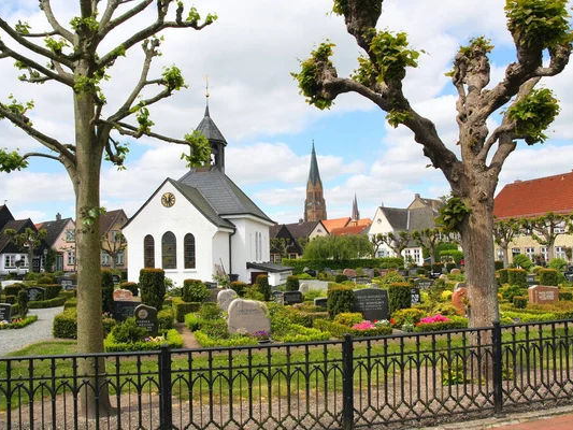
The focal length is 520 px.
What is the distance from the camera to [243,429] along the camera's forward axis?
6.42 m

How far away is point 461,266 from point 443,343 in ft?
127

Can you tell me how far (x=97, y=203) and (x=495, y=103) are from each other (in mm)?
6655

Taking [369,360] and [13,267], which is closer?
[369,360]

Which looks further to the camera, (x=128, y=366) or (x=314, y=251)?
(x=314, y=251)

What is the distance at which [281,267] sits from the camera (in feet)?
116

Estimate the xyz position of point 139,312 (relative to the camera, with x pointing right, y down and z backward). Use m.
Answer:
(-4.06, 2.68, -14.35)

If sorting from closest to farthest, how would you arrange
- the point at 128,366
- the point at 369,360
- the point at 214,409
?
the point at 369,360, the point at 214,409, the point at 128,366

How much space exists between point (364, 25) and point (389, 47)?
1.05m

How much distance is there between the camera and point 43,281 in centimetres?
3270

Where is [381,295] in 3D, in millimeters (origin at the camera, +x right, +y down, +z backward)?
(3139, 2659, -17329)

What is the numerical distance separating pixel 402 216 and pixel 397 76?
68681 millimetres

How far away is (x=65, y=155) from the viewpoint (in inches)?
291

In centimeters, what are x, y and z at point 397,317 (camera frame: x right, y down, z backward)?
(348, 323, -1644)

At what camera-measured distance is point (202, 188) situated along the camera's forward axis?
35.8 m

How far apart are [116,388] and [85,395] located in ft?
3.52

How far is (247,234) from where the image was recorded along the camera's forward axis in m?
33.8

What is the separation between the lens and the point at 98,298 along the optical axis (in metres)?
7.29

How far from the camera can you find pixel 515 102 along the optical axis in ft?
27.3

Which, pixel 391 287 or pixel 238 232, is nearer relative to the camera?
pixel 391 287

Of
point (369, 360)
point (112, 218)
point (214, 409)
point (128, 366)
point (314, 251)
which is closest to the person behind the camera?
point (369, 360)

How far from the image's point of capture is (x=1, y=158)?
716 centimetres

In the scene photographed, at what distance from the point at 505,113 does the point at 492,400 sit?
4646mm
